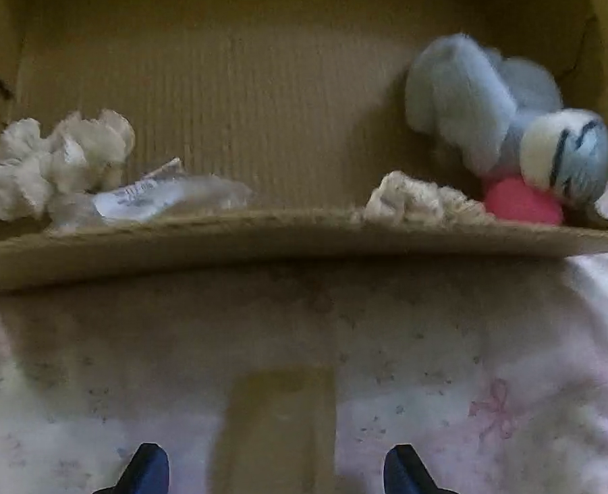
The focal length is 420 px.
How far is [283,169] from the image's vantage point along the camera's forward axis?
0.564 ft

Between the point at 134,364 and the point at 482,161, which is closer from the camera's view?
the point at 134,364

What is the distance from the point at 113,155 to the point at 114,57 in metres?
0.068

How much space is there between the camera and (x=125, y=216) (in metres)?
0.129

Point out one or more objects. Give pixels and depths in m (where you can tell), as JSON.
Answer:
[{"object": "pink ball", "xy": [524, 202], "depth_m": 0.155}, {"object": "blue plush toy", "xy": [504, 111], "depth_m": 0.147}, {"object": "clear packet", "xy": [137, 201]}, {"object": "cardboard box", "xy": [254, 253]}]

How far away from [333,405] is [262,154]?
104 millimetres

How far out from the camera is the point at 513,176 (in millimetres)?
159

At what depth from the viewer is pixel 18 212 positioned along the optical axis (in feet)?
0.445

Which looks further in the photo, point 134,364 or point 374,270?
point 374,270

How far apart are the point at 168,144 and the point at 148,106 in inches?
0.90

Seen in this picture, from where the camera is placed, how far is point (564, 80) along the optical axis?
18.1cm

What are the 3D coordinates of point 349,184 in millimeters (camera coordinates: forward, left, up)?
(177, -20, 27)

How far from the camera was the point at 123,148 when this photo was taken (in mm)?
141

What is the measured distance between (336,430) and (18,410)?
0.107 m

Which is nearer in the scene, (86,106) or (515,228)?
(515,228)

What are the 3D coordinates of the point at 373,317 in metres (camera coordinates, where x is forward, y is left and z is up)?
(0.145, -0.025, -0.024)

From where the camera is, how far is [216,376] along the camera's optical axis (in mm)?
125

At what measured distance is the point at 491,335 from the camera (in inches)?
5.91
